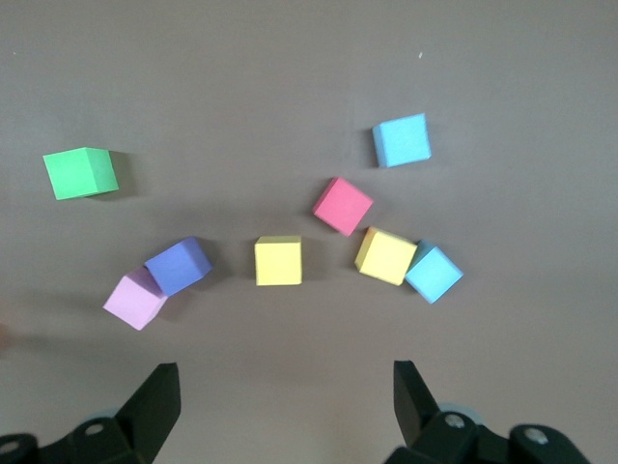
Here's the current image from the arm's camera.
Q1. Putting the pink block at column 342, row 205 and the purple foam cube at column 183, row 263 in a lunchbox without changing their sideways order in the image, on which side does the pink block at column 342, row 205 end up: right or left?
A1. right

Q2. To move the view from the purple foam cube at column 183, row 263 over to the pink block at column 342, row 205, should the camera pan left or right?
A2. right

